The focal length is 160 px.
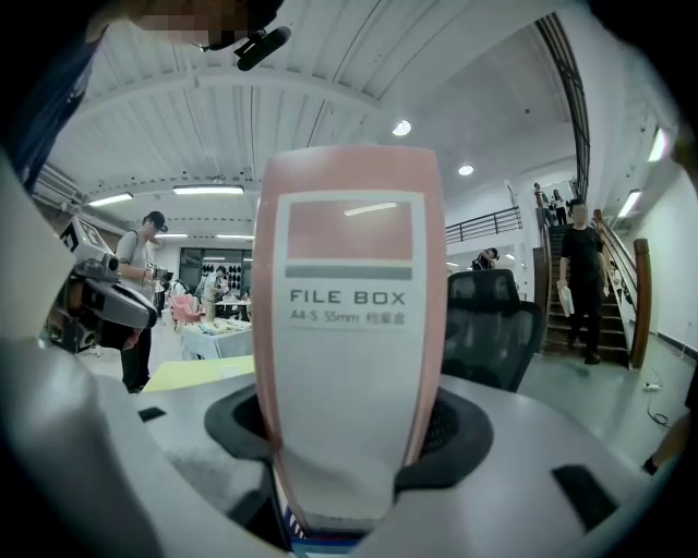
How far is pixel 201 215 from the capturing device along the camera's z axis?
122.02 inches

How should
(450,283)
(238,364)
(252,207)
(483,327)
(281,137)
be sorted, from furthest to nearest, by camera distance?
(252,207)
(281,137)
(450,283)
(483,327)
(238,364)

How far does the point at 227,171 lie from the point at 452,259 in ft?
23.95

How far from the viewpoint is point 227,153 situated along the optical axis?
4.999 feet

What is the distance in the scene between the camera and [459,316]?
2.078 feet

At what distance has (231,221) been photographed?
3.72 meters

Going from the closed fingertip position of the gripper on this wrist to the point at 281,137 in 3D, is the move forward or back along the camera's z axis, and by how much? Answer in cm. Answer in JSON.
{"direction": "forward", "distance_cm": 138.8}

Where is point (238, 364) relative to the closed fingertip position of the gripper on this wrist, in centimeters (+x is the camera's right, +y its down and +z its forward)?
(-35.9, 22.8, 34.2)

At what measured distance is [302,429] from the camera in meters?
0.06

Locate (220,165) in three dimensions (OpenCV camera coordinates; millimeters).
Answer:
(-1824, -1643, 1696)

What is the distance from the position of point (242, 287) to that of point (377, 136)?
611.8cm

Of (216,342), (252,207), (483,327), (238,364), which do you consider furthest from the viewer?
(252,207)

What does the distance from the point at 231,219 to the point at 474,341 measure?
5029 mm

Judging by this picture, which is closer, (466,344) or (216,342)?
(466,344)

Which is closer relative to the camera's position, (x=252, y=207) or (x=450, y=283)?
(x=450, y=283)

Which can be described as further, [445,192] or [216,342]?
[445,192]

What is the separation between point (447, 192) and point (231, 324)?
7703 mm

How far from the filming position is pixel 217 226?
149.30 inches

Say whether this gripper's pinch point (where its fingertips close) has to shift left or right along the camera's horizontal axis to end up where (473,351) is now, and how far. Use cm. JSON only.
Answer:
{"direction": "right", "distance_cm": 50.7}

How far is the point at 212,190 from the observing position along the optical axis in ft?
5.78

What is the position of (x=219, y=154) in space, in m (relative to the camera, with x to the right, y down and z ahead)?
(-1.694, -1.657, 1.498)

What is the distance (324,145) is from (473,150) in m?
4.96

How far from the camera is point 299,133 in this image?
146.2 cm

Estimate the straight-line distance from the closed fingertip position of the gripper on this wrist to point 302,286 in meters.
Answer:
0.07

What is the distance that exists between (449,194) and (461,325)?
717.0 cm

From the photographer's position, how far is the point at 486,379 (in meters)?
0.45

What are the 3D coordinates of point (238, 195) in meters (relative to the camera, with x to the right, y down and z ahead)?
(-2.164, -1.658, 2.653)
